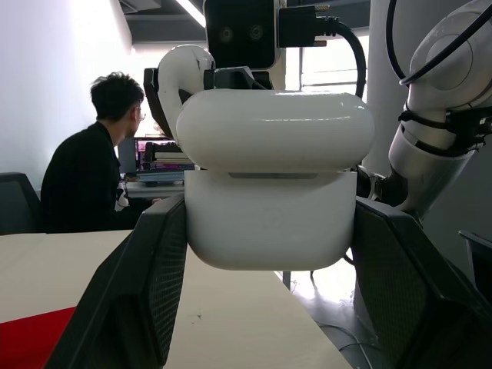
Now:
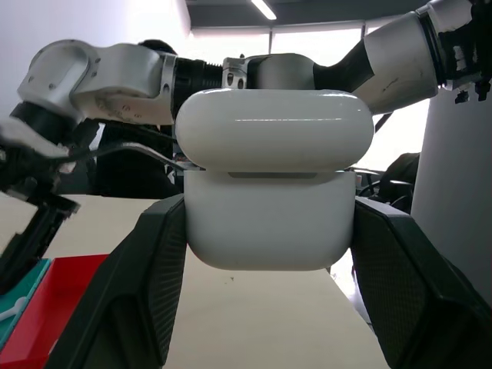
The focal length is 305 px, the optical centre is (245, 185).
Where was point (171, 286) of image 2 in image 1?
on the gripper
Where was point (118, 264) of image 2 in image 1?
on the gripper
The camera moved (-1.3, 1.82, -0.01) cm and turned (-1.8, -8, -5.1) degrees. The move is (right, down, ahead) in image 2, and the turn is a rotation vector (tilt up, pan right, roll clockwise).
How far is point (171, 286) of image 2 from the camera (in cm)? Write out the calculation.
In image 1: it moves with the camera, so can't triangulate
Depth: about 7.4 cm
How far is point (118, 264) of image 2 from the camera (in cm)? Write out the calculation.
In image 1: it moves with the camera, so can't triangulate
Depth: about 6.4 cm
